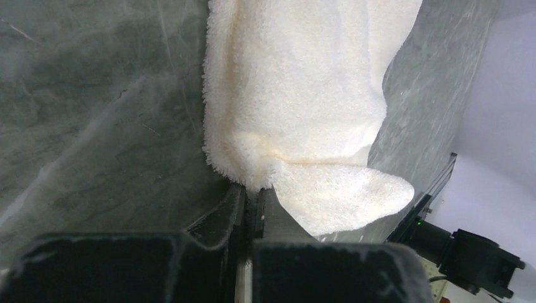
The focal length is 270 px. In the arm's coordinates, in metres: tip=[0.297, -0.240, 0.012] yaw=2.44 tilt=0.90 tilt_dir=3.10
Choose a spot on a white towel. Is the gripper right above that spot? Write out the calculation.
White towel: at (300, 53)
Spot straight below the gripper: (244, 179)
Gap right in the picture ≈ 0.017 m
Gap up in the picture ≈ 0.068 m
Picture right, in the arm's axes = (cos(yaw), sin(yaw)) = (cos(2.44), sin(2.44)) = (-0.764, 0.645)
Picture up, in the arm's axes = (-sin(yaw), cos(yaw)) = (-0.645, -0.764)
Move = gap right * picture right + gap up * picture up = 0.017 * (-0.764, 0.645) + 0.068 * (-0.645, -0.764) = (-0.057, -0.041) m
Target = tip + move = (0.297, -0.240) + (-0.057, -0.041) = (0.240, -0.281) m
Distance to move = sqrt((-0.057)^2 + (-0.041)^2) = 0.070 m
Lined up (within 0.02 m)? 0.070 >= 0.02, so no
